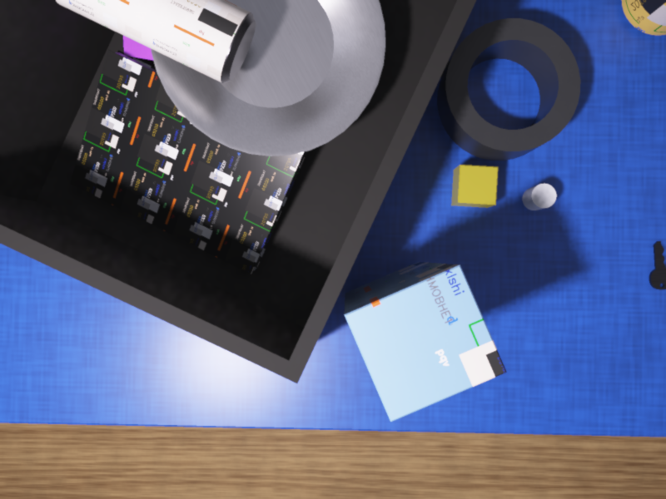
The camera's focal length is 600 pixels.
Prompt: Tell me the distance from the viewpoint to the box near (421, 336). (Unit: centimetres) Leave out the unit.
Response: 34.4

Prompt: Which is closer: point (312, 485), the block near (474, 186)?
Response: block near (474, 186)

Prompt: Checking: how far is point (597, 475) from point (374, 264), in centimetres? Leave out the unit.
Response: 101.9

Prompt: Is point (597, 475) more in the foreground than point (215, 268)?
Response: No.

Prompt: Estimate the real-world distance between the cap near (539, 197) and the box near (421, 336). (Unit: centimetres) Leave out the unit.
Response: 23.7

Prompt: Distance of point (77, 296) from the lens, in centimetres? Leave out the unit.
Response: 55.4

